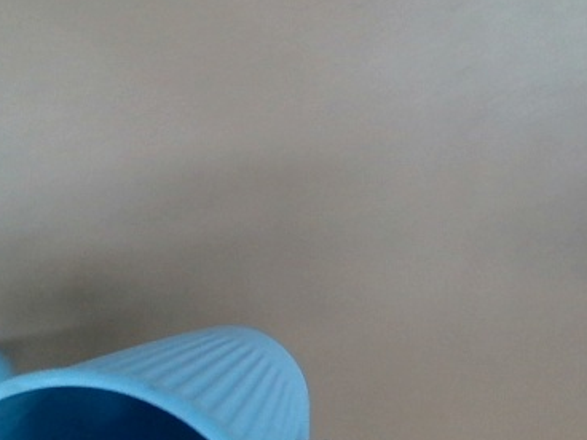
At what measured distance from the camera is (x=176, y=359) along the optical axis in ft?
0.603

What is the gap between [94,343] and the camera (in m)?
0.510

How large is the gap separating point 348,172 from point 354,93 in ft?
0.191

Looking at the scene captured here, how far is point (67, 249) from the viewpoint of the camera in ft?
1.633

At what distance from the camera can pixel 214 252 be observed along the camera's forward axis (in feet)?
1.594

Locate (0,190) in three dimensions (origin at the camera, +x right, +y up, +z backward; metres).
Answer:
(-0.225, 0.022, -0.494)

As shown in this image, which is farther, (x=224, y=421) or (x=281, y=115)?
(x=281, y=115)

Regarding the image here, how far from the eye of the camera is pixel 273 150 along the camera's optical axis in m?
0.467

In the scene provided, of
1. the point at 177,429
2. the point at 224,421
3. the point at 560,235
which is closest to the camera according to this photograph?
the point at 224,421

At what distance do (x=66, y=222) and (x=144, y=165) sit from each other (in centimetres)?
7.9

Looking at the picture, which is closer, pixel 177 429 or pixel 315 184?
pixel 177 429

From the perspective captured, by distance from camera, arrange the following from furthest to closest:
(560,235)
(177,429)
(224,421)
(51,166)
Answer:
(51,166)
(560,235)
(177,429)
(224,421)

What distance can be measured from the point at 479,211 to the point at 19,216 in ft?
1.165

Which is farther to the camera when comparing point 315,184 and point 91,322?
point 91,322

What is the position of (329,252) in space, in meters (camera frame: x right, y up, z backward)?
(0.028, -0.026, -0.477)

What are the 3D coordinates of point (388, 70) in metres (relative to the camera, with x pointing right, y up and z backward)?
(0.069, 0.108, -0.448)

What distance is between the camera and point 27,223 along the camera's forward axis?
49.7 cm

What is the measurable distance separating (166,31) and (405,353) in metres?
0.304

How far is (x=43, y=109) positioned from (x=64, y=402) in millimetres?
356

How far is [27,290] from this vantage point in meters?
0.508

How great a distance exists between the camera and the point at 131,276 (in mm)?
496

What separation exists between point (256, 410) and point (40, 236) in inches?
15.74

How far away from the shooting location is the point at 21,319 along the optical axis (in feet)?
1.684
